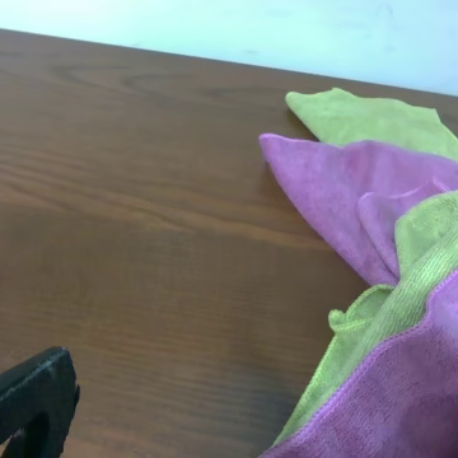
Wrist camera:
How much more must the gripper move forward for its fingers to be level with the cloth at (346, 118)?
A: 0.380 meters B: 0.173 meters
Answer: A: 0.380 meters
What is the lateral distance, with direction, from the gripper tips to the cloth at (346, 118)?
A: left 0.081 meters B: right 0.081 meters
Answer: B: right 0.081 meters
